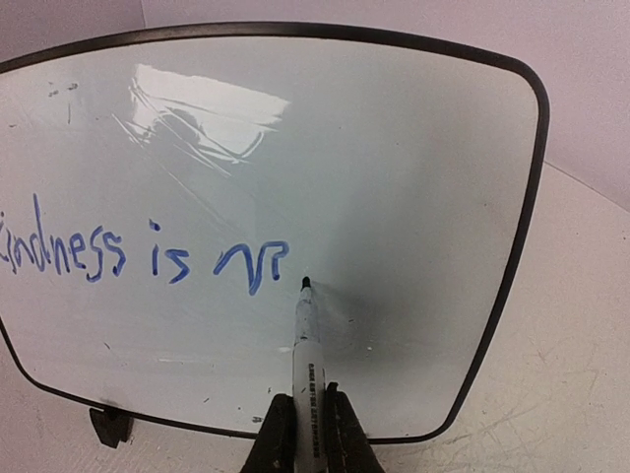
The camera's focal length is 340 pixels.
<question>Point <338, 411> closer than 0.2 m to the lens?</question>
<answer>yep</answer>
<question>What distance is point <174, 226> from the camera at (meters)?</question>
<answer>approx. 0.126 m</answer>
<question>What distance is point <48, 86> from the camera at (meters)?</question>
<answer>approx. 0.102 m</answer>
